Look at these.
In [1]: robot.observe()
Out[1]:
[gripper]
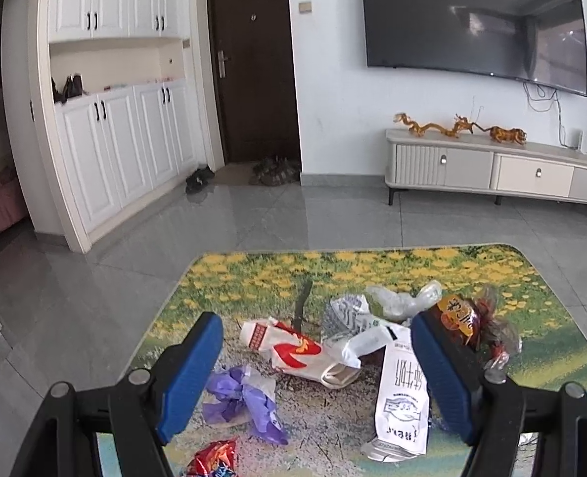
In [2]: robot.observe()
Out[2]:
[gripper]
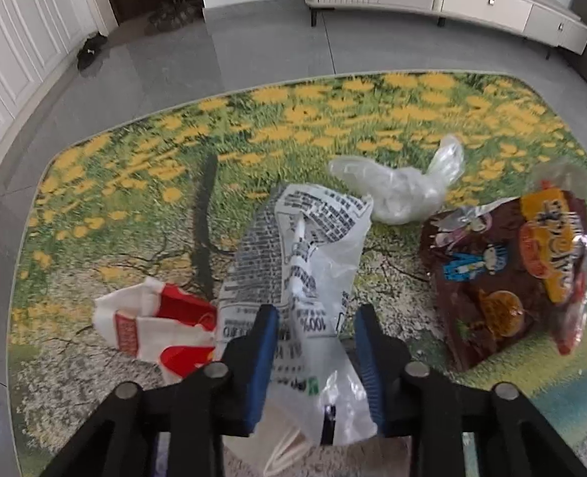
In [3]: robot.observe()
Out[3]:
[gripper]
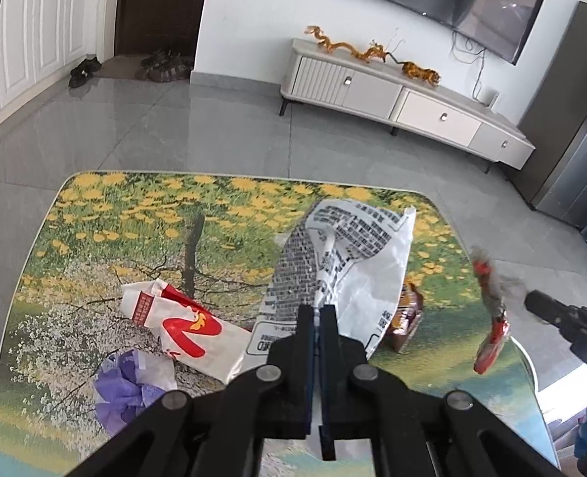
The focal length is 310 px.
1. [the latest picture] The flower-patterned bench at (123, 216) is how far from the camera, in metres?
0.32 m.
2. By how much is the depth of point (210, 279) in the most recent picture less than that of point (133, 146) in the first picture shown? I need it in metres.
1.63 m.
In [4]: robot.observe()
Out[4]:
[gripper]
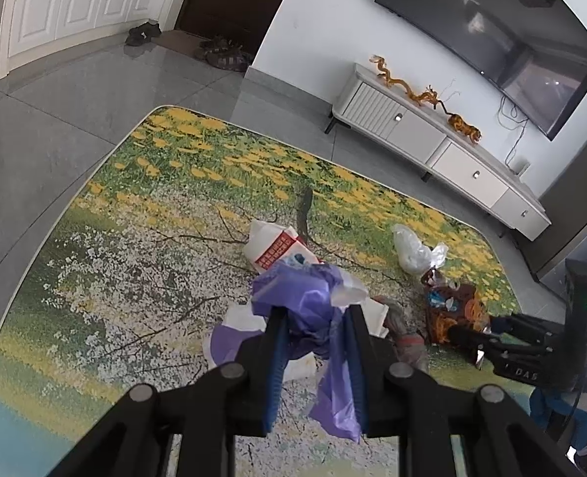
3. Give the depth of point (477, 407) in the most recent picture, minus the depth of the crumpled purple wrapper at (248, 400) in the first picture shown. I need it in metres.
-0.17 m.
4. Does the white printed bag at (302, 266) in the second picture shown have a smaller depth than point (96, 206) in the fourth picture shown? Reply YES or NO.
YES.
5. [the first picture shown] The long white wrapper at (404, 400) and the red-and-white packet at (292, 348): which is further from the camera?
The red-and-white packet.
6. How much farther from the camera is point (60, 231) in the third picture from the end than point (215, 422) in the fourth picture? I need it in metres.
0.15 m.
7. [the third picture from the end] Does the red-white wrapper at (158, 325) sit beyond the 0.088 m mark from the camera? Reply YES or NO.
YES.
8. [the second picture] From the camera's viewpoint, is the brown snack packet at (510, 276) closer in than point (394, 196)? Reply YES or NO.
YES.
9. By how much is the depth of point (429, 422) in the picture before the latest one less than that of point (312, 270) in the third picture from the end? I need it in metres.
0.07 m.
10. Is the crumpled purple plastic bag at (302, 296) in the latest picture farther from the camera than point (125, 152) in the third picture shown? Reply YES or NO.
NO.
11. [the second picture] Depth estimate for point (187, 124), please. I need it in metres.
0.25 m.
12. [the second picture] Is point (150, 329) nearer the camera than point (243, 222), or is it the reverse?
Point (150, 329).
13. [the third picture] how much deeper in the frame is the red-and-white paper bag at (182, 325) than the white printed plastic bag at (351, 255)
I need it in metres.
0.10 m.
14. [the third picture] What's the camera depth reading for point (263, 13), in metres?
1.40 m.
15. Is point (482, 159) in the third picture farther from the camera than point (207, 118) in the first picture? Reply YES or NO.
NO.
